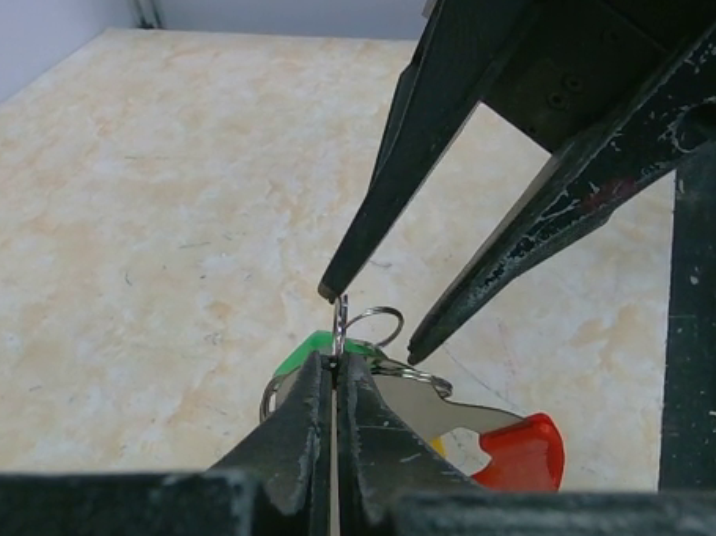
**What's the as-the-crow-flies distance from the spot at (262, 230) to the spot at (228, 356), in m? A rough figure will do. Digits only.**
0.12

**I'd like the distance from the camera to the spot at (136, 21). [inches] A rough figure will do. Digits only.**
35

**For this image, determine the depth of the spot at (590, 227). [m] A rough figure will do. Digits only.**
0.14

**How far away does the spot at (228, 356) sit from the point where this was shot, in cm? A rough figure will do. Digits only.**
39

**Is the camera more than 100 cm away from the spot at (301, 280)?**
no

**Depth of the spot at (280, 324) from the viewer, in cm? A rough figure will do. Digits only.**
40

